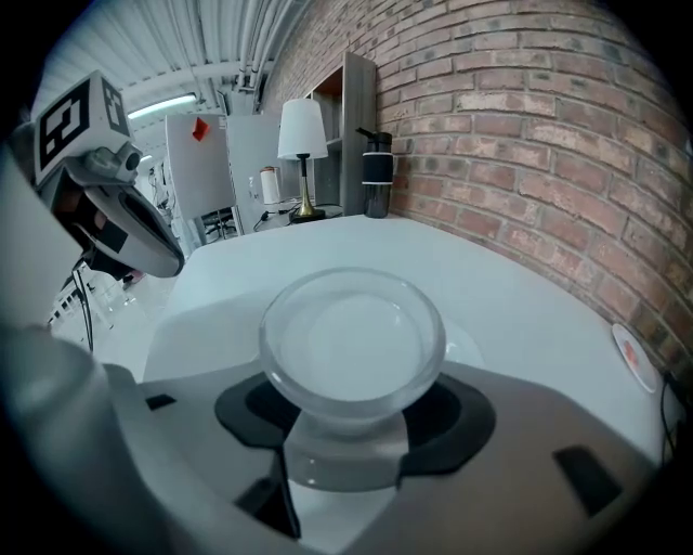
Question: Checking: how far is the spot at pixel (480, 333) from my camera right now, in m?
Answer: about 0.14 m

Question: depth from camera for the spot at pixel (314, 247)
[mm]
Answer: about 294 mm

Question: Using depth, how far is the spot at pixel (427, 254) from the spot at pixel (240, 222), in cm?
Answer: about 168 cm

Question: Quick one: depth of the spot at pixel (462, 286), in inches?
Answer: about 8 in

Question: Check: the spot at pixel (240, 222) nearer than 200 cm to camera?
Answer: yes

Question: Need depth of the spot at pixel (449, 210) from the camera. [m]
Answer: about 0.38 m

